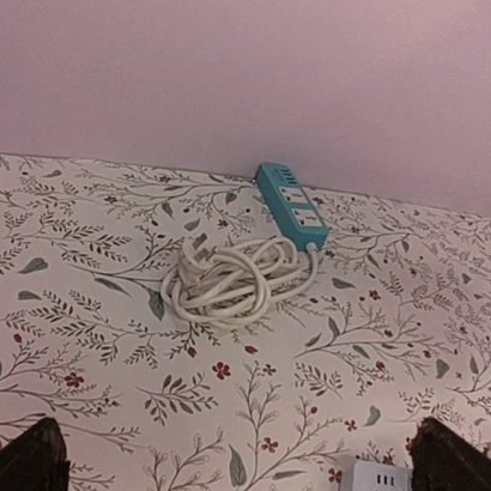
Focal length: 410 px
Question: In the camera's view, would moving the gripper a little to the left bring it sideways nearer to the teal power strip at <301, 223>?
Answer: no

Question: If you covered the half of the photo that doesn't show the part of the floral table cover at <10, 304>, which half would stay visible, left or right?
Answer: left

